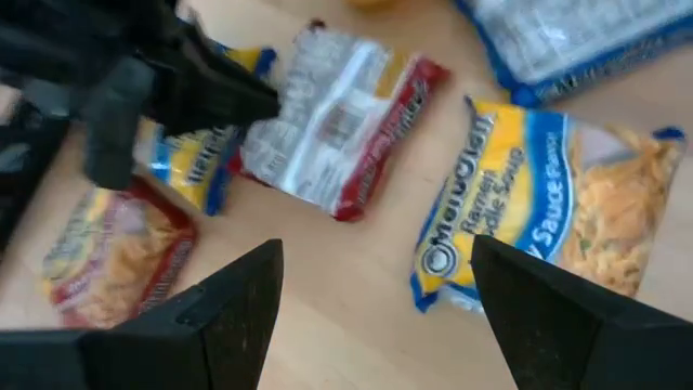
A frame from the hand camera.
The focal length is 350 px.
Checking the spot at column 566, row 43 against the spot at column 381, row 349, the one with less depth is the spot at column 566, row 43.
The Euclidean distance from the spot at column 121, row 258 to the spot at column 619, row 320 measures 12.7 inches.
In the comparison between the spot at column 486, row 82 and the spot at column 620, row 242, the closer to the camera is the spot at column 620, row 242.
